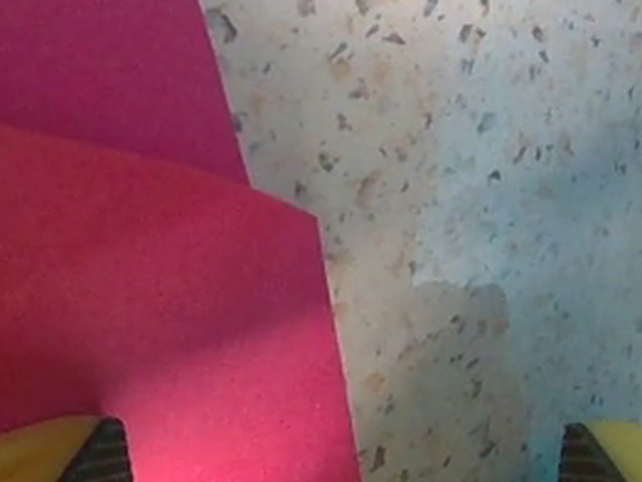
**Answer this for the image: the surface at column 92, row 382 closer to the camera than the surface at column 569, row 38?
Options: No | Yes**
Yes

**How far into the scene is the surface at column 257, row 60, counting from the camera?
Options: 5.6 centimetres | 1.8 centimetres | 3.1 centimetres | 9.9 centimetres**
9.9 centimetres

**distance camera the surface at column 225, row 434
Options: 22.5 centimetres | 5.3 centimetres | 10.9 centimetres | 46.4 centimetres**
10.9 centimetres

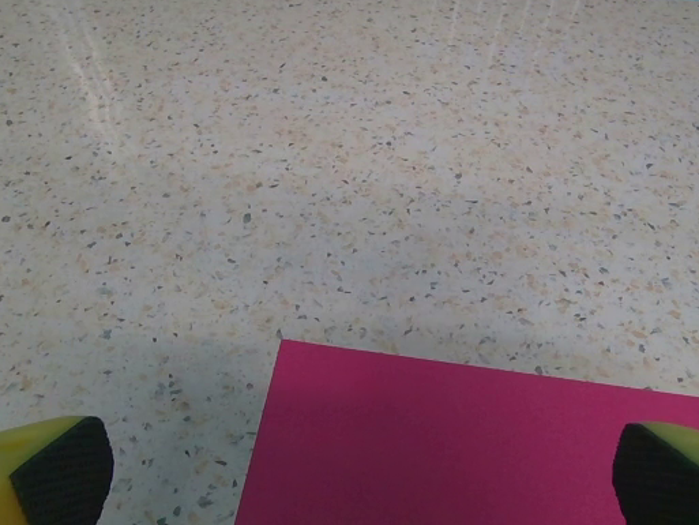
**Answer this for the image: the surface at column 368, row 97 closer to the camera than the surface at column 533, row 465?
Options: Yes | No**
No

**How far into the scene is the surface at column 602, row 352, counting from the camera?
Options: 10.7 centimetres | 6.2 centimetres | 32.2 centimetres | 18.6 centimetres**
18.6 centimetres

**distance camera the surface at column 507, row 332
Options: 13.6 centimetres | 19.1 centimetres | 26.7 centimetres | 9.7 centimetres**
19.1 centimetres

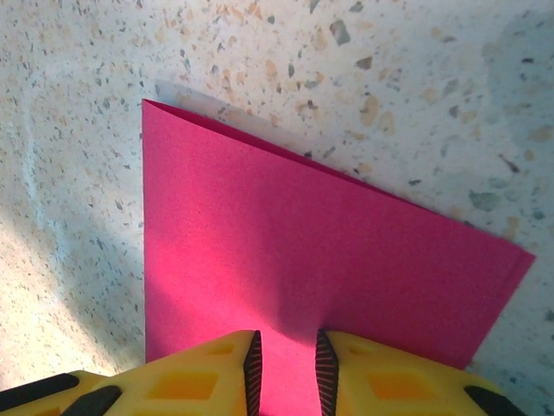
**How far into the scene is the surface at column 379, row 248, counting from the camera?
Options: 4.3 centimetres | 7.4 centimetres**
7.4 centimetres

**distance camera the surface at column 437, row 314
Options: 7.1 centimetres | 32.2 centimetres | 15.1 centimetres | 3.3 centimetres**
7.1 centimetres

